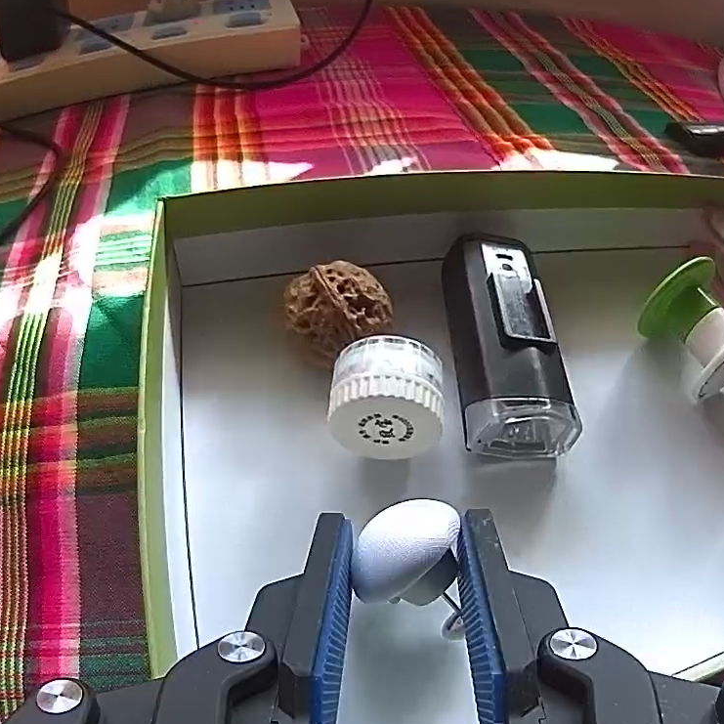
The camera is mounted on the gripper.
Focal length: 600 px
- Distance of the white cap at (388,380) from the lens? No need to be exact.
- 13 centimetres.
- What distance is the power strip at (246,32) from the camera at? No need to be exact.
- 27 centimetres.
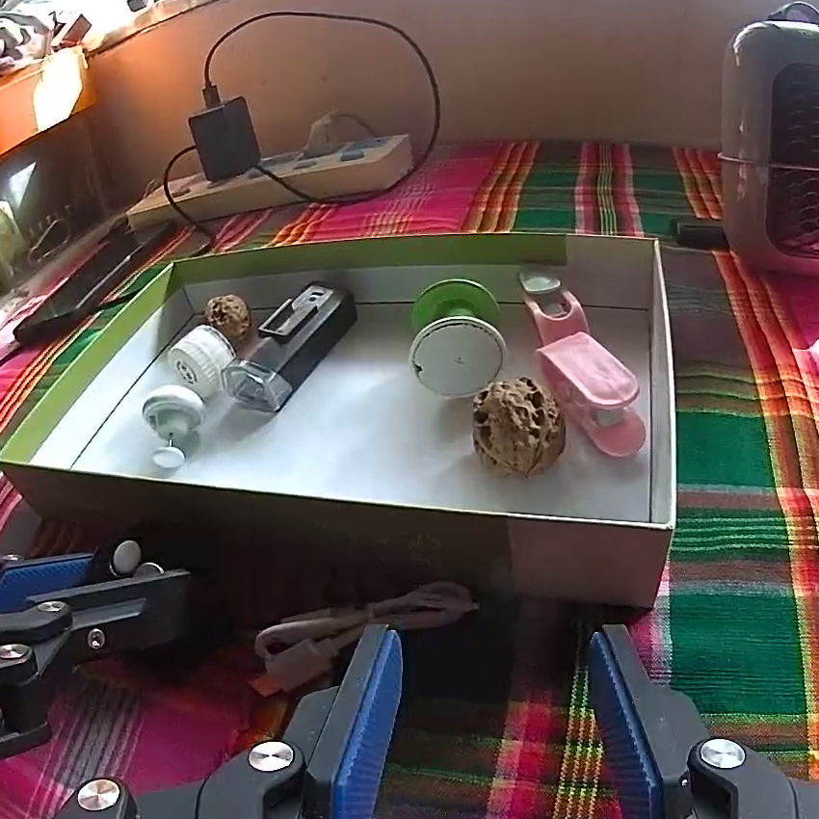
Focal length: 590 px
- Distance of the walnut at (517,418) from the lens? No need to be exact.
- 17 centimetres.
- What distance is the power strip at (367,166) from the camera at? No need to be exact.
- 38 centimetres.
